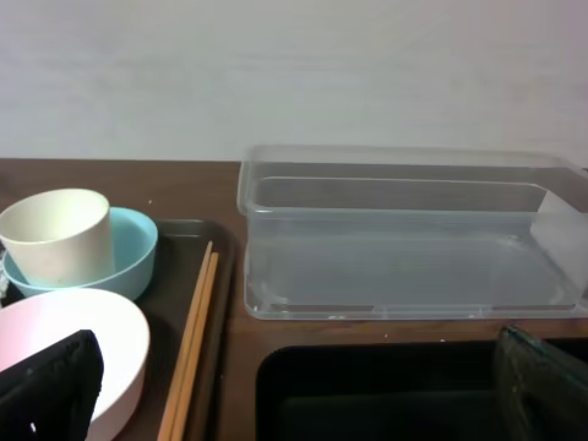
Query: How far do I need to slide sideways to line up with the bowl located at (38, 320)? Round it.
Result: Left: 17cm
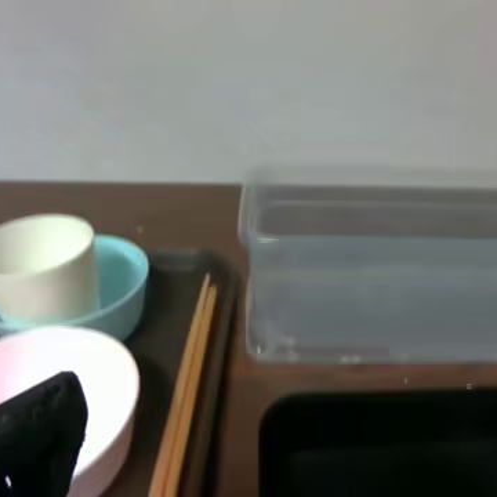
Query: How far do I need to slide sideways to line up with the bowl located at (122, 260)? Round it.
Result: Left: 15cm
